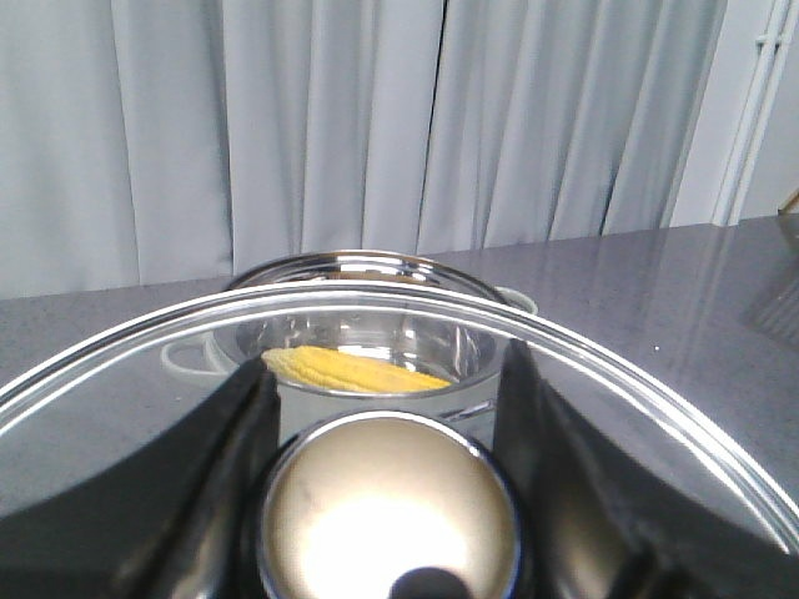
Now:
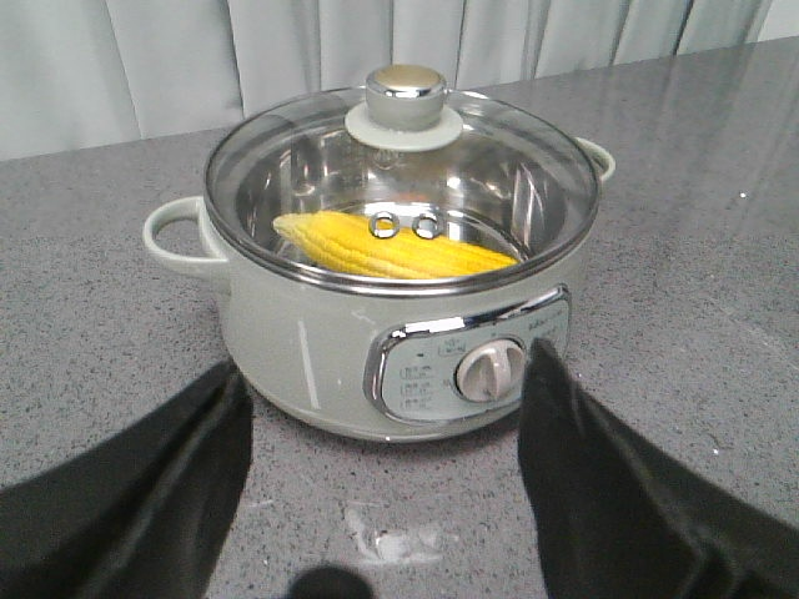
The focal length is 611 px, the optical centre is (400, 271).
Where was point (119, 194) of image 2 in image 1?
hidden
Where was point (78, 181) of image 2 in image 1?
[80, 318]
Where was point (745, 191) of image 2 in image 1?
[659, 345]
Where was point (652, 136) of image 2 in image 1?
[581, 298]
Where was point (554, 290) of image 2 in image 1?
[486, 403]
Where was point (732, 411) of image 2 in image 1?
hidden
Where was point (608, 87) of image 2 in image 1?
[545, 258]
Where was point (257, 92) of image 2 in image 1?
[247, 251]
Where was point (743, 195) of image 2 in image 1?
[657, 348]
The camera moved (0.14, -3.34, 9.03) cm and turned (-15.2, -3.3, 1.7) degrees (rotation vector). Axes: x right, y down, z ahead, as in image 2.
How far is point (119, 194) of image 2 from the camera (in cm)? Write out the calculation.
Match in image 1: hidden, so can't triangulate
Estimated depth ≈ 60.0 cm
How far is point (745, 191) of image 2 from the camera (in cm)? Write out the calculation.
Match in image 1: (659, 345)
Lens distortion: small
Corrected for the turn = (659, 345) rotated by (15.2, 3.3, -1.7) degrees = (703, 173)
Disparity in x = 703 - 745 = -42 px
Pixels from centre = 703 - 400 = 303 px
Depth = (focal length × move right - pixels from centre × move ahead) / disparity = (611 × 0.14 - 303 × 9.03) / (-42) = (85.54 - 2736.09) / (-42) = -2650.55 / (-42) = 63.1 cm
